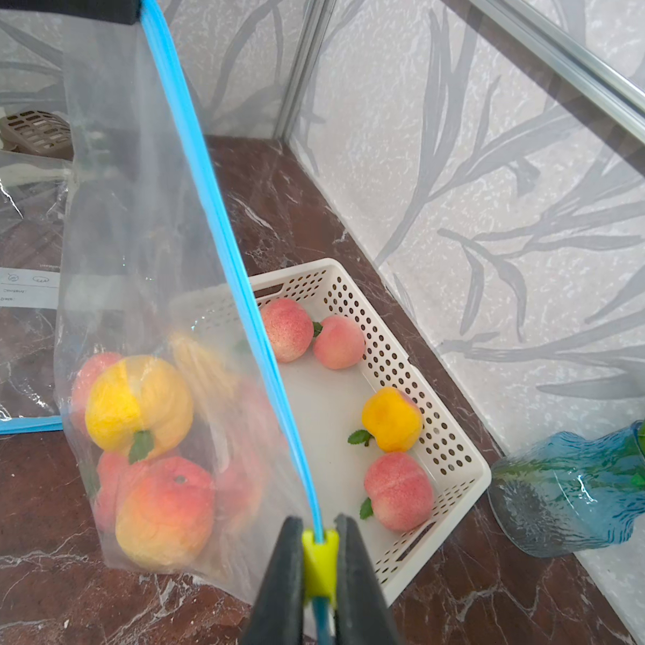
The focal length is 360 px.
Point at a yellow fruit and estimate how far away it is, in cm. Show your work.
Location: (391, 417)
Opposite edges: (374, 436), (413, 403)
Size in the image = √((413 − 374)² + (436 − 403)²) = 51 px
Actual size ≈ 6.2 cm
Distance = focal length × actual size / size in the image = 360 × 6.2 / 51 = 43.8 cm
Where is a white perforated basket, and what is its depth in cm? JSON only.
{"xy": [330, 395], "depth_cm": 49.7}
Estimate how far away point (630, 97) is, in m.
0.382
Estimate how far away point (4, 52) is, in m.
0.533
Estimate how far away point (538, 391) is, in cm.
55.2
